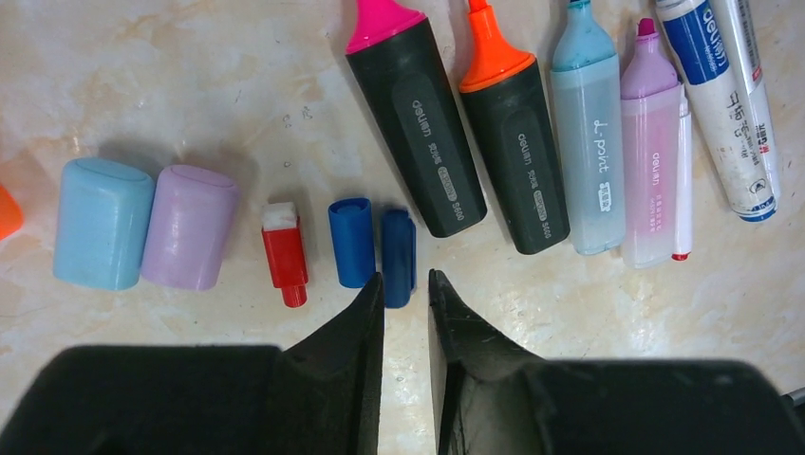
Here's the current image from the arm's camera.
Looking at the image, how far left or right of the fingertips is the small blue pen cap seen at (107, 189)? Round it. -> 3 in left to line up with the small blue pen cap seen at (107, 189).
